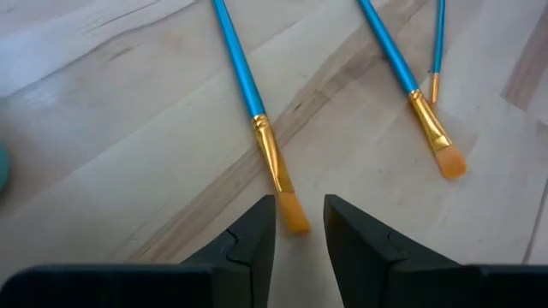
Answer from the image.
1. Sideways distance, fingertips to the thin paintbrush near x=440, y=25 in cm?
That's 11.3 centimetres to the right.
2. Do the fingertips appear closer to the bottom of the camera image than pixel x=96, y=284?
No.
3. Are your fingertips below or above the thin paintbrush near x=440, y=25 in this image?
In the image, the fingertips are below the thin paintbrush near x=440, y=25.
